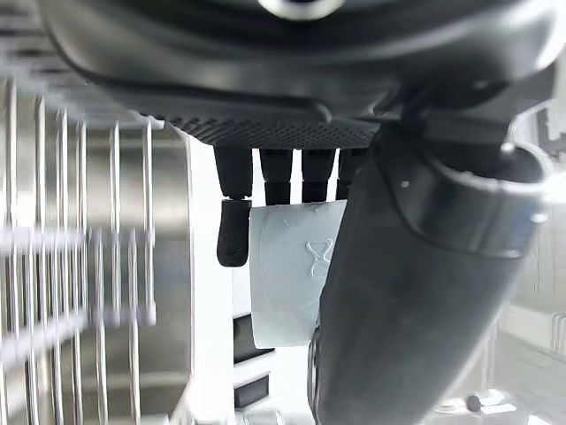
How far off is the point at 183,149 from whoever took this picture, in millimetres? 406
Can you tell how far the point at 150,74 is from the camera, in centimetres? 4.7
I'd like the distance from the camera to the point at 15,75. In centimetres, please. 16.5
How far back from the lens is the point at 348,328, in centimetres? 6.3
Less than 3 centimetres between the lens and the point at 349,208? no
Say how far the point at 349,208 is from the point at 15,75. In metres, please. 0.239
